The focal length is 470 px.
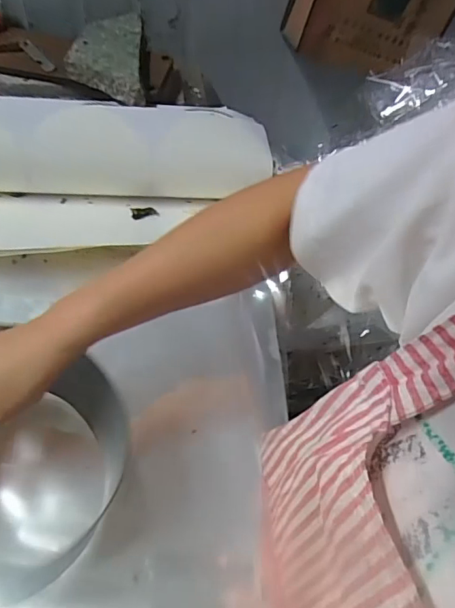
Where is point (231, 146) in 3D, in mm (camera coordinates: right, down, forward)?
(5, -213, 645)

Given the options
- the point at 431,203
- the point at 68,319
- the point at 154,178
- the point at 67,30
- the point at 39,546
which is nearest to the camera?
the point at 431,203

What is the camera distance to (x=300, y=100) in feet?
3.101

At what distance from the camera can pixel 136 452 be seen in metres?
0.543

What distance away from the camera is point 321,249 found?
333 millimetres

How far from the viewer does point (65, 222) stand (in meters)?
0.641

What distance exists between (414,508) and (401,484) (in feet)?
0.040

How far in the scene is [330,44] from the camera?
2.824 ft

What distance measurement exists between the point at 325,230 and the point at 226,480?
34.3 cm

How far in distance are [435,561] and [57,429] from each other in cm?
37.2

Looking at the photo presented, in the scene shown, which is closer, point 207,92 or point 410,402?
point 410,402

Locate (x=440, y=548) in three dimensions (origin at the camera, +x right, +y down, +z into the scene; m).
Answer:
(0.087, 0.100, 0.198)

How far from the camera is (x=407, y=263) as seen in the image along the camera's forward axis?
0.900 ft

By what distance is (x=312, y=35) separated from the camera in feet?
2.744

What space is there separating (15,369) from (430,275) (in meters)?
0.290

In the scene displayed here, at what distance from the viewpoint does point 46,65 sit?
736 mm

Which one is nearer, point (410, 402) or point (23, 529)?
point (410, 402)

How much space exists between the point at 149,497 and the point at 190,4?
87.0cm

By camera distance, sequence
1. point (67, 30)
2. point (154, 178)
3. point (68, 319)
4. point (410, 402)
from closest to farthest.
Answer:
point (410, 402) → point (68, 319) → point (154, 178) → point (67, 30)

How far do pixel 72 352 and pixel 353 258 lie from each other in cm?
21.5

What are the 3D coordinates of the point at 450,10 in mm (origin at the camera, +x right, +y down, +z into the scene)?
(374, -493, 812)

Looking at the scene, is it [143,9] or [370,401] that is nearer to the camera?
[370,401]

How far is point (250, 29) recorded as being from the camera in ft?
3.379
